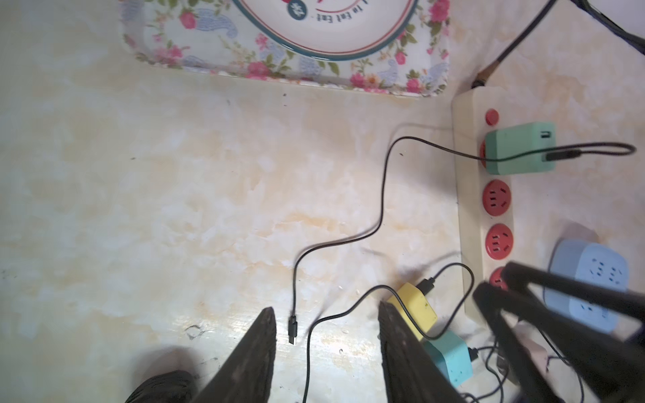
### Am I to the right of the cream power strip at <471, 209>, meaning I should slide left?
no

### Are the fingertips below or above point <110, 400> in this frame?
above

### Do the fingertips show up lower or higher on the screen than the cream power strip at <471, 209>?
lower

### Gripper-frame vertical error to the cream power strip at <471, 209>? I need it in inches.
down 1.5

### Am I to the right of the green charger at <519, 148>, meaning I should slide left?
no

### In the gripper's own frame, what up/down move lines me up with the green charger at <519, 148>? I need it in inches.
up 1.3

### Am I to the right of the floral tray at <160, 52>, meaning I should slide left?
yes

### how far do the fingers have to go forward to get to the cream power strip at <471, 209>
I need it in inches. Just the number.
6.0

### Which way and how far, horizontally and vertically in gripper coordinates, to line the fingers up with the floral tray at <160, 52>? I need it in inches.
left 5.4 / up 4.0

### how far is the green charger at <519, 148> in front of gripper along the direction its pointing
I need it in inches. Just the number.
5.2

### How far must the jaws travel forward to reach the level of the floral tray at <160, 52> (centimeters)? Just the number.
15.5

